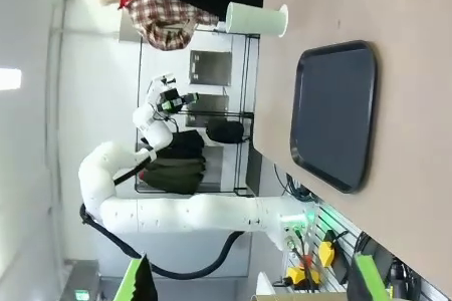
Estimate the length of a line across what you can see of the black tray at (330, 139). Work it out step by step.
Actual size ≈ 26.6 cm
Edge pixels: (326, 182), (339, 44)
Size in pixels = √((339 − 326)² + (182 − 44)²) = 139 px
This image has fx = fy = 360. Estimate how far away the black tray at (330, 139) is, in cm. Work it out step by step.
Distance from the camera = focal length × actual size / size in pixels = 360 × 26.6 / 139 = 68.9 cm
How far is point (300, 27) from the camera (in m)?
0.854
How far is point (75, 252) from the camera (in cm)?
467.8
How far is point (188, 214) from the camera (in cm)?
104.7
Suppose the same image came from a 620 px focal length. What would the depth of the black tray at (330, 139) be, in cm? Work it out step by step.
Distance from the camera = focal length × actual size / size in pixels = 620 × 26.6 / 139 = 118.6 cm
